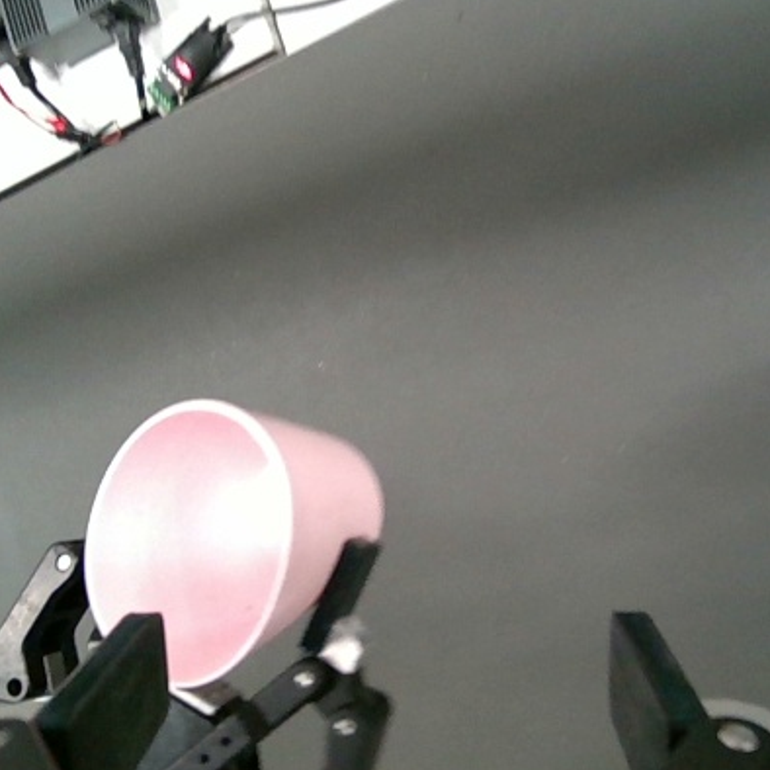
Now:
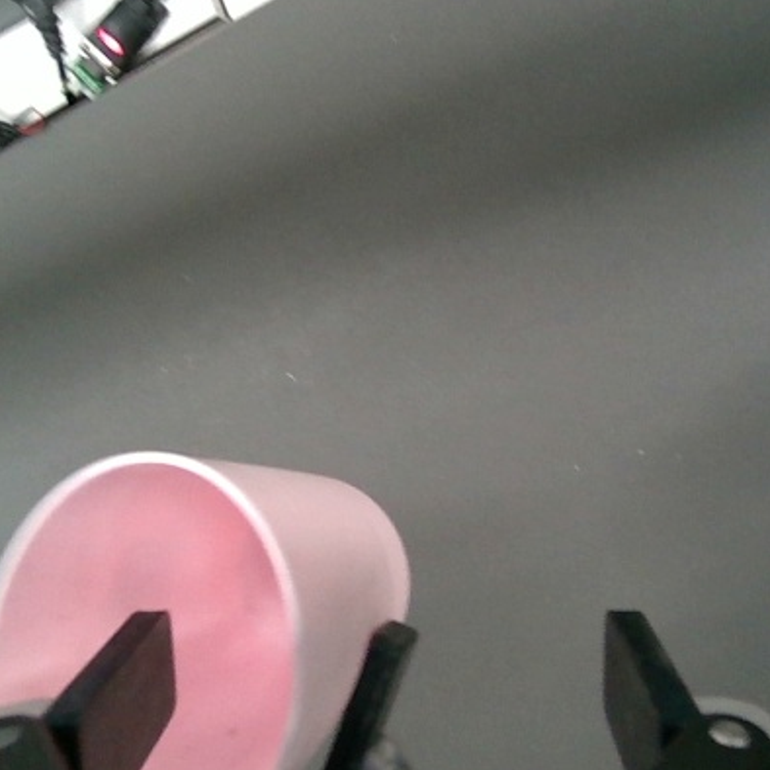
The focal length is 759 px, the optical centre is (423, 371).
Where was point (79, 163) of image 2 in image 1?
[150, 170]
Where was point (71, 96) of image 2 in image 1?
[146, 113]
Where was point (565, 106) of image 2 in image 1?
[570, 142]
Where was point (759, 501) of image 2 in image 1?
[723, 498]
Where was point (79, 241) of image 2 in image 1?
[146, 238]
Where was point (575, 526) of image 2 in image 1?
[560, 511]
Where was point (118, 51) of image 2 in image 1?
[188, 76]
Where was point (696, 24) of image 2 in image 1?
[687, 76]
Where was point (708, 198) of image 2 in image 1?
[690, 228]
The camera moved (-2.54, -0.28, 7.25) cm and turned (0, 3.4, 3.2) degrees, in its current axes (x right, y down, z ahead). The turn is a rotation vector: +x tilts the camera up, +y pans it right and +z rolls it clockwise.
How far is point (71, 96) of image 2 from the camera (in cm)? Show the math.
In image 1: (146, 113)
Lens distortion: small
Corrected for the turn = (146, 113) rotated by (0, -3.4, -3.2) degrees = (79, 124)
Shift in y = 124 - 96 = 28 px
Pixels from centre = 124 - 371 = -247 px
Depth = (focal length · move down - pixels from centre · move ahead) / shift = (759 · (-0.28) - (-247) · 7.25) / 28 = (-212.52 - (-1790.75)) / 28 = 1578.23 / 28 = 56.4 cm
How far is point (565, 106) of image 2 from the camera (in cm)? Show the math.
In image 1: (570, 142)
Lens distortion: small
Corrected for the turn = (570, 142) rotated by (0, -3.4, -3.2) degrees = (511, 138)
Shift in x = 511 - 565 = -54 px
Pixels from centre = 511 - 423 = 88 px
Depth = (focal length · move right - pixels from centre · move ahead) / shift = (759 · (-2.54) - 88 · 7.25) / (-54) = (-1927.86 - 638) / (-54) = -2565.86 / (-54) = 47.5 cm
